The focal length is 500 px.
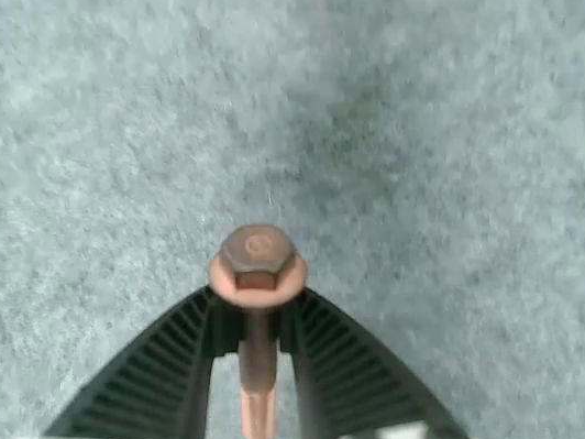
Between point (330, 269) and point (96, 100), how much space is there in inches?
5.65

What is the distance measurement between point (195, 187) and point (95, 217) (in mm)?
51

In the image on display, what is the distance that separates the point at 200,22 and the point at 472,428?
23.0 centimetres

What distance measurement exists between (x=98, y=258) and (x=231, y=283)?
0.15 m

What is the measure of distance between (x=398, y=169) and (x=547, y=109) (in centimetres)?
7.5

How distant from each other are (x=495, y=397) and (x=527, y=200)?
9.0 cm

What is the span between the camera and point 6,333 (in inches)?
9.45

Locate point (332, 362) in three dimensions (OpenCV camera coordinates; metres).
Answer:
(0.008, 0.028, 0.097)

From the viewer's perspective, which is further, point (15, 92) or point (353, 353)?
point (15, 92)

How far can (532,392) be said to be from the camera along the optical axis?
0.742 ft

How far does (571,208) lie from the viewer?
0.23 metres

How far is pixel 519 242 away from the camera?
0.762 feet

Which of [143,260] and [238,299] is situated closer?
[238,299]

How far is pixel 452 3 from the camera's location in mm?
240

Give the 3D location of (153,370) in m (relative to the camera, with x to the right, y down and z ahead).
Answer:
(-0.026, 0.028, 0.093)

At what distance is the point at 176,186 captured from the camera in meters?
0.24

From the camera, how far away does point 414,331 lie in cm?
23.1

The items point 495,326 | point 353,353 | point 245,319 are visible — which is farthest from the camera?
point 495,326

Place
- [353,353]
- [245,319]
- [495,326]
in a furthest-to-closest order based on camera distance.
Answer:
[495,326] > [245,319] > [353,353]

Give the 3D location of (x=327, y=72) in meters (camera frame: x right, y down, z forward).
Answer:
(0.017, -0.072, 0.241)

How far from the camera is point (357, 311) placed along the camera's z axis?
233 millimetres

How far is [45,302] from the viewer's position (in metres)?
0.24

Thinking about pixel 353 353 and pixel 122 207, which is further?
pixel 122 207
